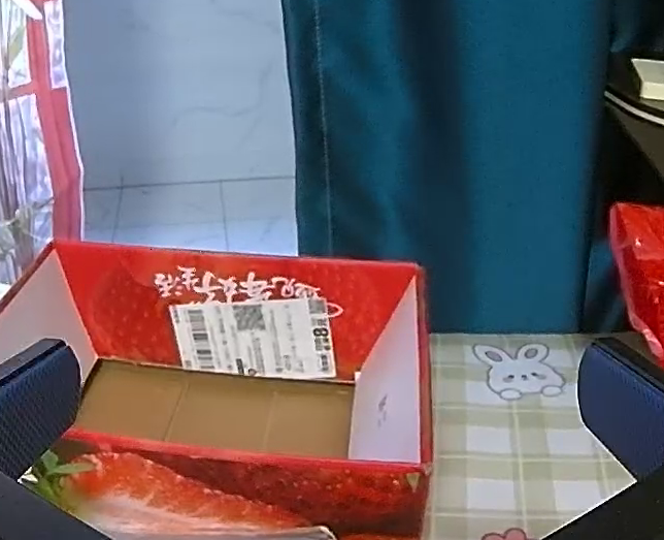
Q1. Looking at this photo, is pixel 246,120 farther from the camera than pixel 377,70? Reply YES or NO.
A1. YES

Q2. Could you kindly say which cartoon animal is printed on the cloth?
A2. A white cartoon rabbit is printed on the cloth.

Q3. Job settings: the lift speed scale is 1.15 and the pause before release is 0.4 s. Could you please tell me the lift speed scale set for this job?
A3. 1.15

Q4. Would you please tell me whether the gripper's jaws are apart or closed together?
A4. The gripper's jaws are wide apart.

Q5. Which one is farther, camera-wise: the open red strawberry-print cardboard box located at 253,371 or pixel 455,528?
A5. open red strawberry-print cardboard box located at 253,371

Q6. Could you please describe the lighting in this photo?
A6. Bright and fairly even

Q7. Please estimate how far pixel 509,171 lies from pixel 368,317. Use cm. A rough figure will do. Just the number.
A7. 18

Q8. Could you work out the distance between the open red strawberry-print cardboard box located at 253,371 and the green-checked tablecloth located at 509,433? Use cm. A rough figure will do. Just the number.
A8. 22

